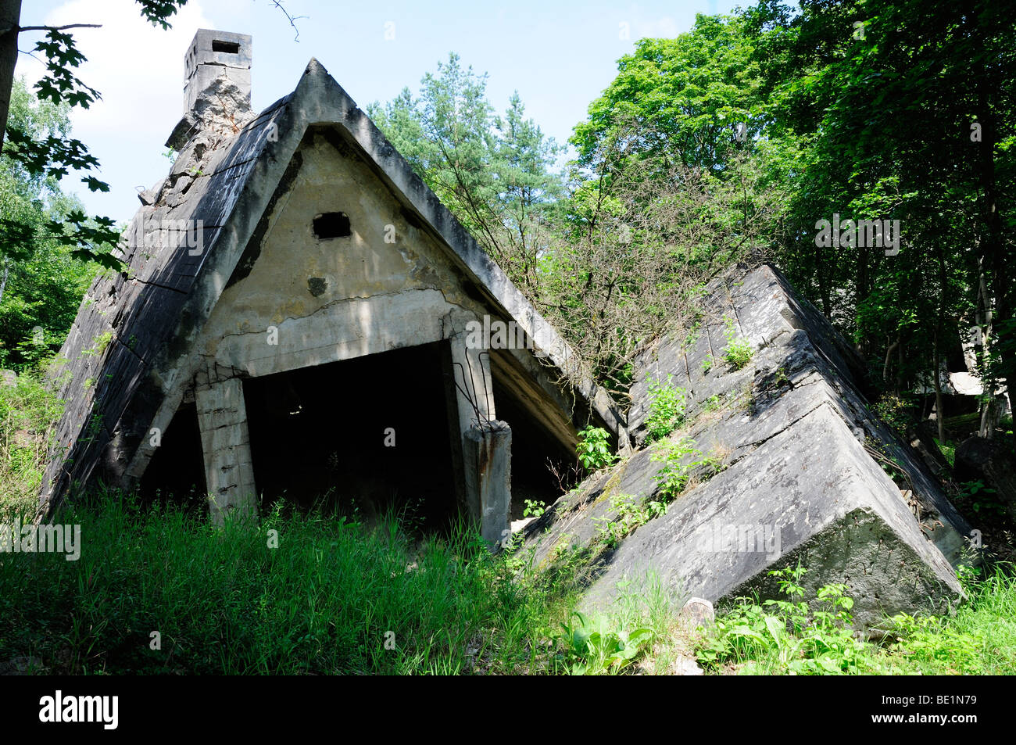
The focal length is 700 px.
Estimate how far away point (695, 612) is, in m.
3.885
